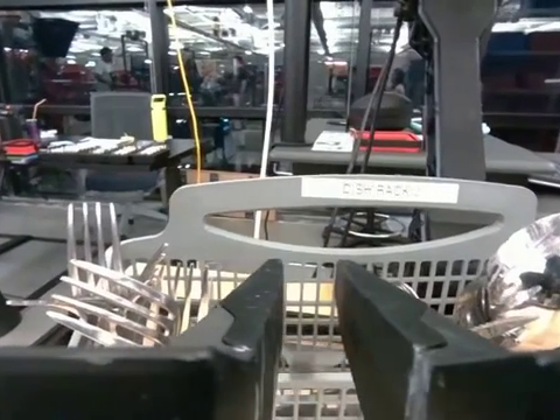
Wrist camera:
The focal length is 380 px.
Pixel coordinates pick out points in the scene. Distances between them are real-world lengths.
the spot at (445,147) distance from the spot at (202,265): 9.2 in
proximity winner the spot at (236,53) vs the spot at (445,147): the spot at (445,147)
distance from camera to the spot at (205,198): 9.1 in
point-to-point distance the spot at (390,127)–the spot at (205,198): 23.8 in
